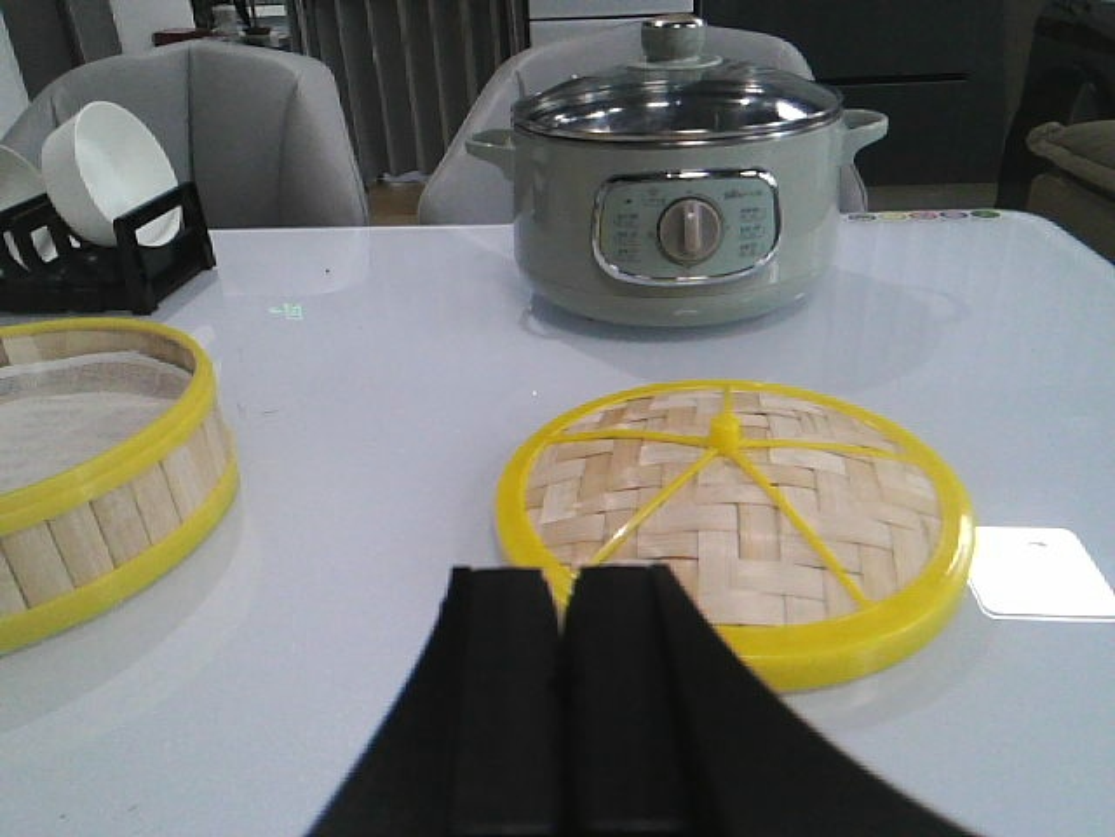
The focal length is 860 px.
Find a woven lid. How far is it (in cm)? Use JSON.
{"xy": [807, 522], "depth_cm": 36.1}
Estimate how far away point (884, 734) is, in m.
0.30
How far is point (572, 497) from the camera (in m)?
0.40
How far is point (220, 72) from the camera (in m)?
1.01
